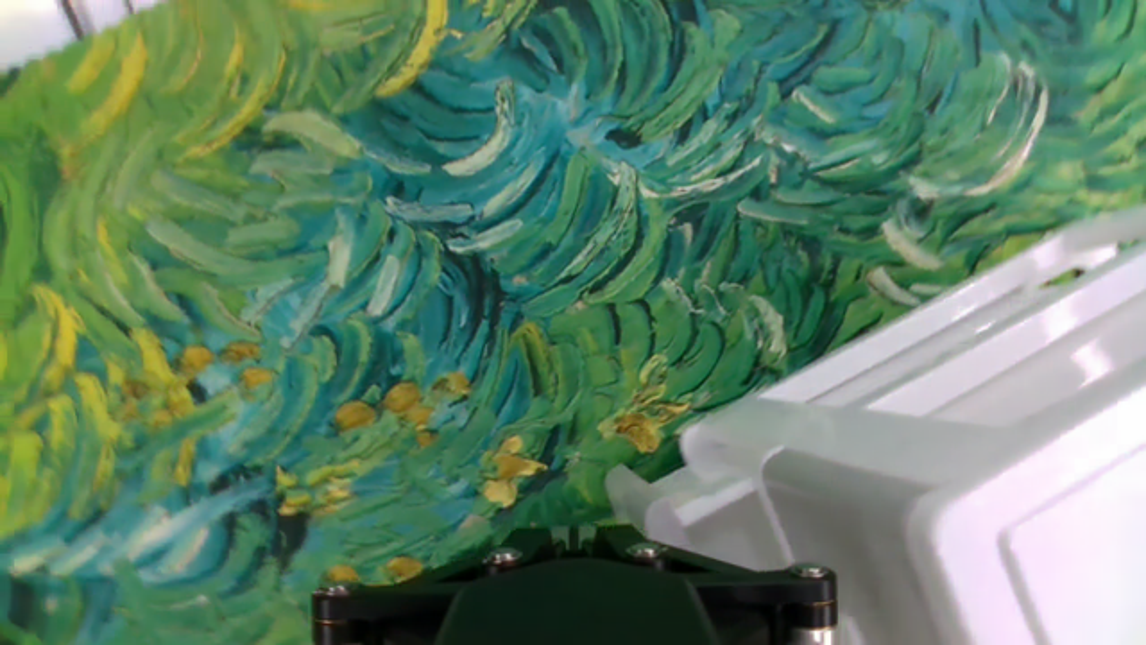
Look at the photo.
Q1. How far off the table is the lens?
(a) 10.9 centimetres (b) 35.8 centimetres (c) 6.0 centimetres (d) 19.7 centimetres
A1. (b) 35.8 centimetres

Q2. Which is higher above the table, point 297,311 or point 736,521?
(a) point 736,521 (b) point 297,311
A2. (a) point 736,521

